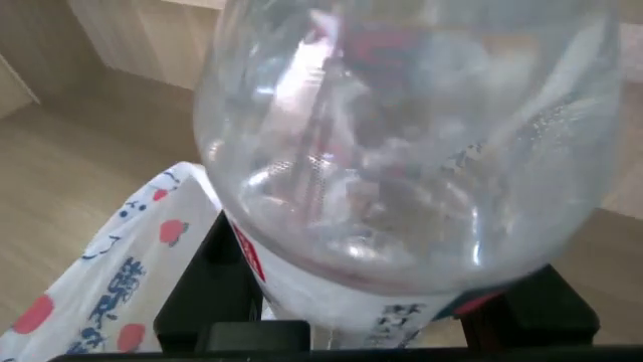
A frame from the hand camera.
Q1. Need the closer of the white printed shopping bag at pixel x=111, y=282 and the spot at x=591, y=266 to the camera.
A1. white printed shopping bag at pixel x=111, y=282

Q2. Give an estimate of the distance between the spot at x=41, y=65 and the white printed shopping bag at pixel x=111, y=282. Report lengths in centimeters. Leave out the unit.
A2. 52.7

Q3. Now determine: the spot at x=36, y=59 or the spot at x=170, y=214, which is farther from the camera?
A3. spot at x=36, y=59

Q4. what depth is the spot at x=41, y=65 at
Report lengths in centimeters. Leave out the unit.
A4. 57.4

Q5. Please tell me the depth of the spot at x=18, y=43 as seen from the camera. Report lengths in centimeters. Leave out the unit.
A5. 54.0

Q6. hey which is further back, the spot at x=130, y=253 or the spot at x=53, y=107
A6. spot at x=53, y=107

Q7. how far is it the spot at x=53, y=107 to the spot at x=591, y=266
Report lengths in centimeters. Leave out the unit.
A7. 88.5

